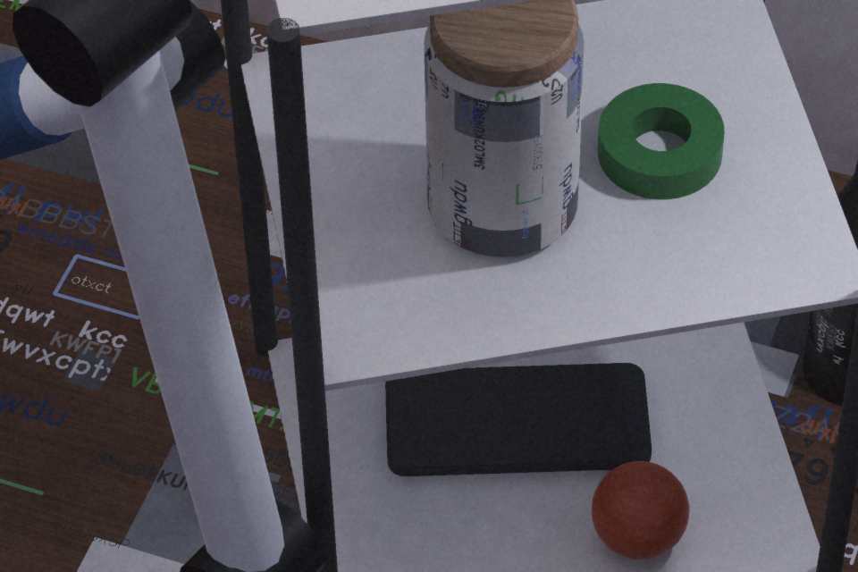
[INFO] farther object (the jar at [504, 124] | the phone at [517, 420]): phone
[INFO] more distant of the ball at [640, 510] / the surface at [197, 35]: ball at [640, 510]
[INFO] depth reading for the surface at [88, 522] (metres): 1.75
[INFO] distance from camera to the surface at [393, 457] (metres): 1.76
